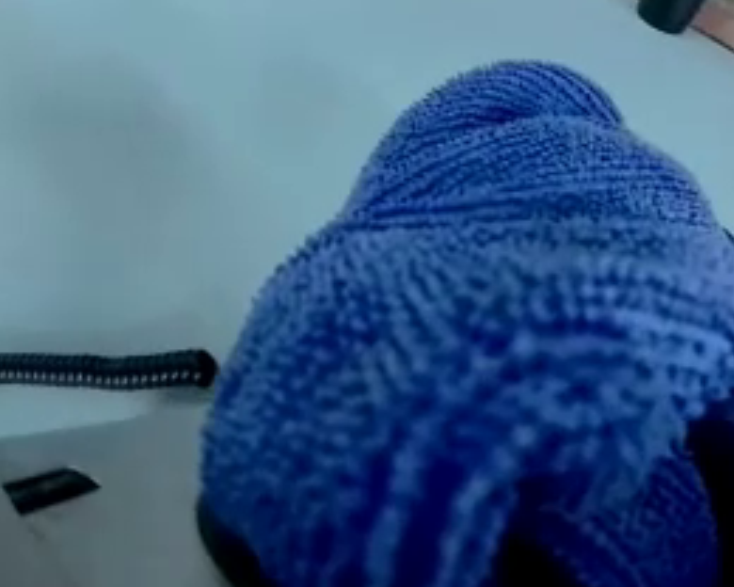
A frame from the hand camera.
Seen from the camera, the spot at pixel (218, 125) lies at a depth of 27 centimetres.
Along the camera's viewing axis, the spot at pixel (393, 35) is 31 centimetres out.
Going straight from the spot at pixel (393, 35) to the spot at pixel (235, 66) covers 13 centimetres.
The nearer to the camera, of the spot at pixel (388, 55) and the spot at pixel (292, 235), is the spot at pixel (292, 235).
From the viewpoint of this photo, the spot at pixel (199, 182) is 25 centimetres away.
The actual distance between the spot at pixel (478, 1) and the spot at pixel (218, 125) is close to 27 centimetres.
